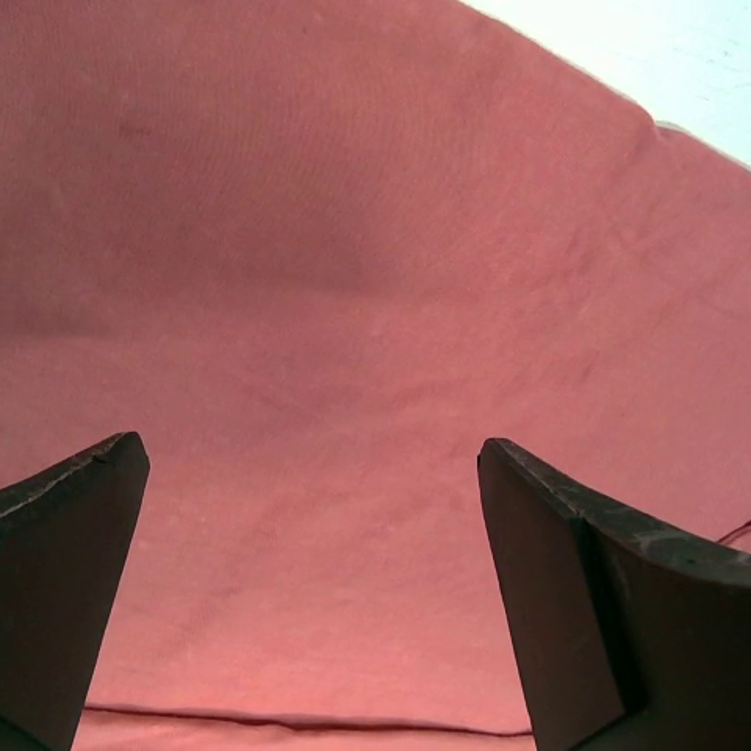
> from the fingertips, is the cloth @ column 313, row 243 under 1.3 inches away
no
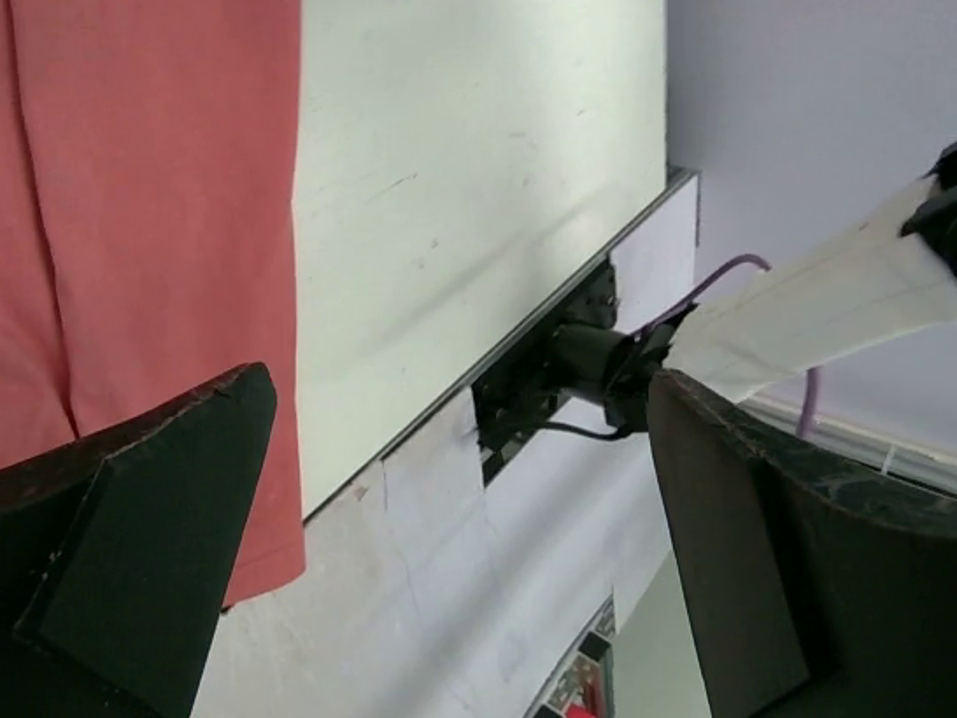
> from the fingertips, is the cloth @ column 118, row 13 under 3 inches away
no
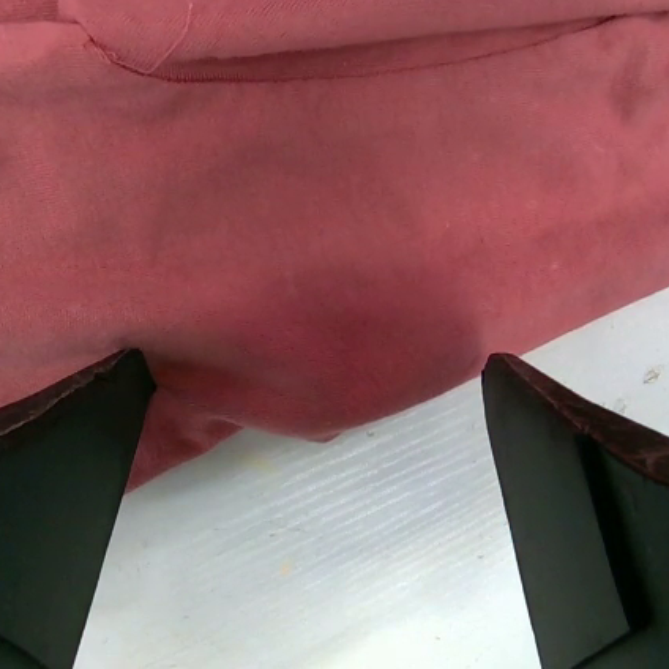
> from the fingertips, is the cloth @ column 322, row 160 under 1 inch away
no
